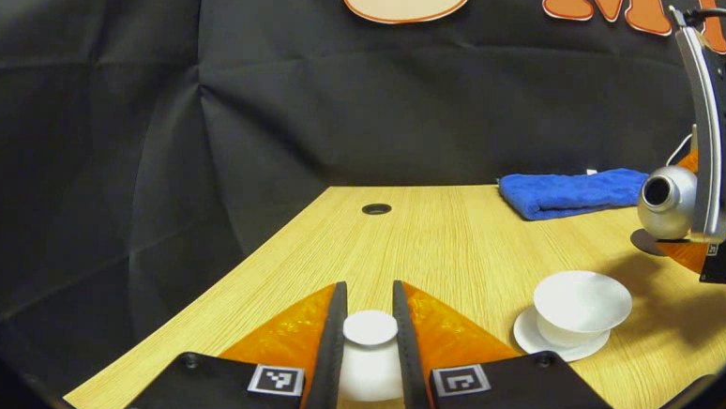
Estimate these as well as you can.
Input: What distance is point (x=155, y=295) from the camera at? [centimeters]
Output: 46.7
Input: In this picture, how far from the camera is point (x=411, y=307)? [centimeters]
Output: 12.5
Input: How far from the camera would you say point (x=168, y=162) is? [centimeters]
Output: 50.2
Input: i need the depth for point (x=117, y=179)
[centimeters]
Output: 39.1
